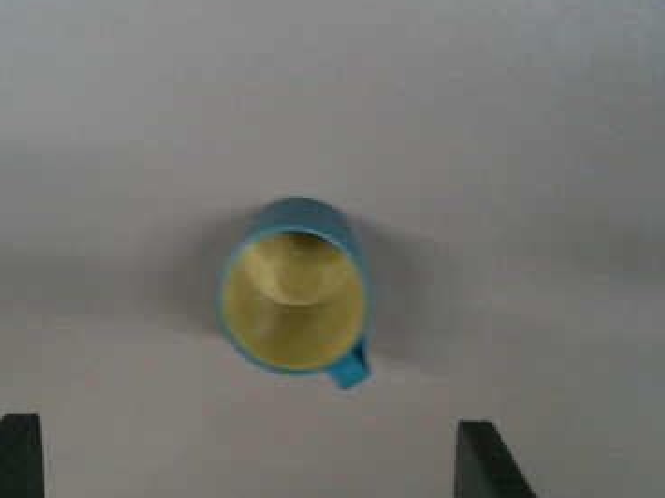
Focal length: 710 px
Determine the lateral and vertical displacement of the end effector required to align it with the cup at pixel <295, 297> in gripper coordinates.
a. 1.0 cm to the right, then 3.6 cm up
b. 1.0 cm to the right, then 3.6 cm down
b

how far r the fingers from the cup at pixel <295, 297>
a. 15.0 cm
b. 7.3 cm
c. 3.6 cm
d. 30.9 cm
d

